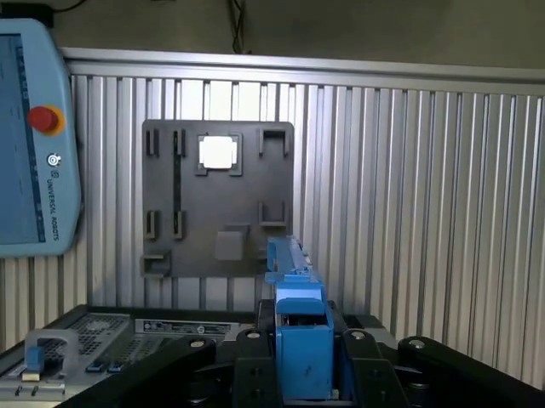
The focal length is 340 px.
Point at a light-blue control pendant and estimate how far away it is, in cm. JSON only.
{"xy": [34, 144], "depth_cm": 41.7}
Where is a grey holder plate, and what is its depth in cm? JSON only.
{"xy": [217, 247], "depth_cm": 32.8}
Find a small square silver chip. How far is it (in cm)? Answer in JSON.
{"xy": [217, 153], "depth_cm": 44.2}
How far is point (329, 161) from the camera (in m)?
0.469
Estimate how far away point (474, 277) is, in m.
0.488
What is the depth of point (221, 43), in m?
1.265
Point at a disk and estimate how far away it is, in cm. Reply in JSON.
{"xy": [301, 348], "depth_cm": 10.9}
